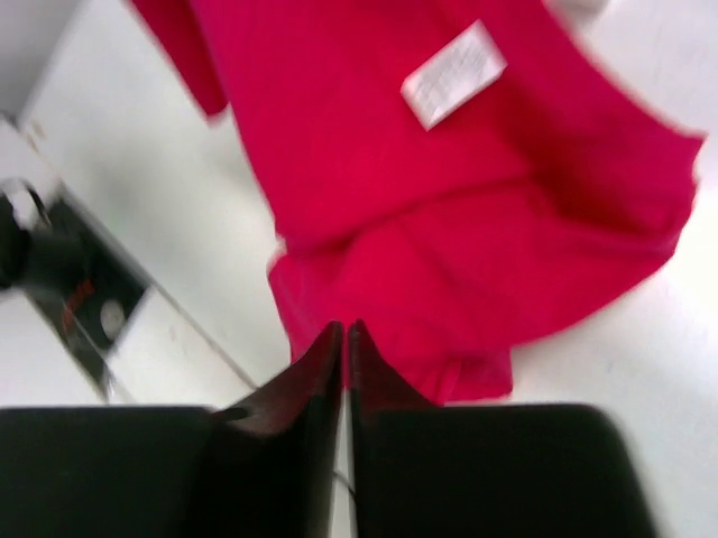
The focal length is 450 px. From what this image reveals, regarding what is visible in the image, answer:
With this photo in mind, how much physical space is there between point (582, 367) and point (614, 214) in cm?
8.3

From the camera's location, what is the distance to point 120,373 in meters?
0.393

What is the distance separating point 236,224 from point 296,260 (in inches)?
5.03

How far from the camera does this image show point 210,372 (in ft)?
1.142

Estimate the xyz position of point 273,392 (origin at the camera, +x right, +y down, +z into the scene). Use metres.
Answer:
(-0.017, 0.024, 0.087)

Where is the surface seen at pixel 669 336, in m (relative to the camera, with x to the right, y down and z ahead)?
(0.157, 0.033, 0.223)

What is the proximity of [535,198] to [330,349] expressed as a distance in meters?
0.159

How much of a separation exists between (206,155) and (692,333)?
1.227 feet

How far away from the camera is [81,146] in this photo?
483mm

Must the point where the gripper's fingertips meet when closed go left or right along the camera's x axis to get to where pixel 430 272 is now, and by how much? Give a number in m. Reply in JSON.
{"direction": "right", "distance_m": 0.041}

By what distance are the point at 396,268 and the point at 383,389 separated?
0.478 feet

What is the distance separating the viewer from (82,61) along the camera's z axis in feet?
1.680

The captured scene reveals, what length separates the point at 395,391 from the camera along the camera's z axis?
0.283ft

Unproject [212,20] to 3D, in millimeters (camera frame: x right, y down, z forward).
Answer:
(-69, -117, 204)

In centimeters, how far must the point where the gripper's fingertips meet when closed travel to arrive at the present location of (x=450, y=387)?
10.7

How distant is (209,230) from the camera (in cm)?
37.5

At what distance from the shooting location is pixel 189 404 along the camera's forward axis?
352 mm

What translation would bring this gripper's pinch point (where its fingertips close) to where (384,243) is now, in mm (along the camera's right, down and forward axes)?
(17, -34, 83)

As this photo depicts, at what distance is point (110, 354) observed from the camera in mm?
401

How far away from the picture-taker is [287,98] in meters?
0.213

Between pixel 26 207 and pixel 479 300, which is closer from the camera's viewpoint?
pixel 479 300

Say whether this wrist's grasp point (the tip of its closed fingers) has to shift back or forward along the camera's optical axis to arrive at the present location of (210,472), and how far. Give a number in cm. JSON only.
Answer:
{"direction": "back", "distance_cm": 11.8}

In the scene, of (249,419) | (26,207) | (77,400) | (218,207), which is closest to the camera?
(249,419)

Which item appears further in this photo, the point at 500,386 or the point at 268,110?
the point at 500,386

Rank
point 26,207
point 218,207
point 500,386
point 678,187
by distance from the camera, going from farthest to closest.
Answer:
1. point 26,207
2. point 218,207
3. point 500,386
4. point 678,187

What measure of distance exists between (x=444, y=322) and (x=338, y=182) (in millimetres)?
90

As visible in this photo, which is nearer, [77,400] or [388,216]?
[388,216]
